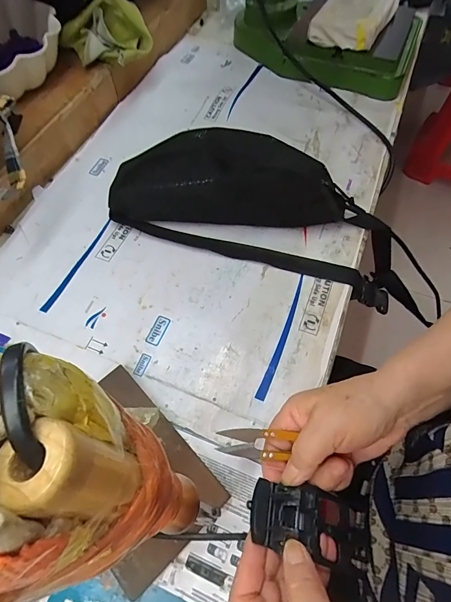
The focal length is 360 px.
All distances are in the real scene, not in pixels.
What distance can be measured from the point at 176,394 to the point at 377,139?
1.517 ft

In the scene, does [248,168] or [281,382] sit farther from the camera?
[248,168]

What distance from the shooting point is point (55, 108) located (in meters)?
0.49

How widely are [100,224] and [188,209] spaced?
0.12 m

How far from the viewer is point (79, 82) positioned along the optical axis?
520 mm

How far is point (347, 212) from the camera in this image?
1.458ft

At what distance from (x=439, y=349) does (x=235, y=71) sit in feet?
1.90

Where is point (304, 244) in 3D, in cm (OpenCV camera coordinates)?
(9.6, -6.9, 43.9)

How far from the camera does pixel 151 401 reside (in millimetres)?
348

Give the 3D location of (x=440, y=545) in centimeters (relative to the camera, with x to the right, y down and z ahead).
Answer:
(14.5, 16.3, 25.0)

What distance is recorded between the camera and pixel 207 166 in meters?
0.39

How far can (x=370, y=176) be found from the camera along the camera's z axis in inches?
19.34

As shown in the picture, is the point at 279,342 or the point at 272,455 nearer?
the point at 272,455

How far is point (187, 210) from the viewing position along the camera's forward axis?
429mm

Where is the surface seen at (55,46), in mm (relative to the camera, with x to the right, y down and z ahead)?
(-246, -367, 504)

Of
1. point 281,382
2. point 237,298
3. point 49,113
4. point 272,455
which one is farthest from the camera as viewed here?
point 49,113

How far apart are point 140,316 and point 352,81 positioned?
0.51 meters

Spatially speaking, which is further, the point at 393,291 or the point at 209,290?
the point at 393,291

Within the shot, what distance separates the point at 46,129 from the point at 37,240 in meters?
0.15

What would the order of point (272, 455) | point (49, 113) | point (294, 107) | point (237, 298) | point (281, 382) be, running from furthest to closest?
point (294, 107) → point (49, 113) → point (237, 298) → point (281, 382) → point (272, 455)

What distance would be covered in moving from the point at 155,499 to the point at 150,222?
381mm

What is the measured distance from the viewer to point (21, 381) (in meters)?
0.08

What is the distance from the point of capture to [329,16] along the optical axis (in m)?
0.56
